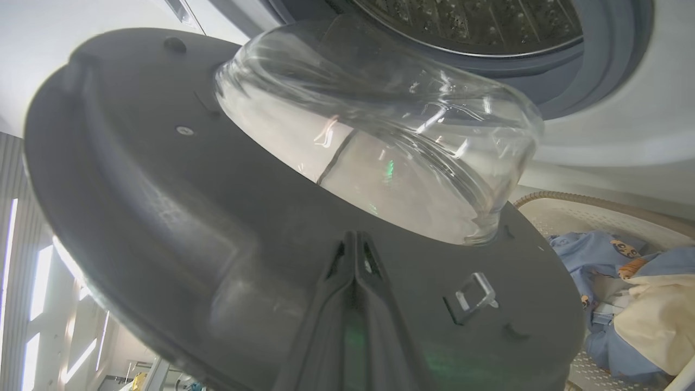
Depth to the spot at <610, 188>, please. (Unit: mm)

307 mm

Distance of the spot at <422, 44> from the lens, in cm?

36.6 cm

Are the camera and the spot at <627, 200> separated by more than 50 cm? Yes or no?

no

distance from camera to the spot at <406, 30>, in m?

0.359 m

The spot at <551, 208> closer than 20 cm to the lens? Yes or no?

no

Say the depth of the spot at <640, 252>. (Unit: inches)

13.5 in

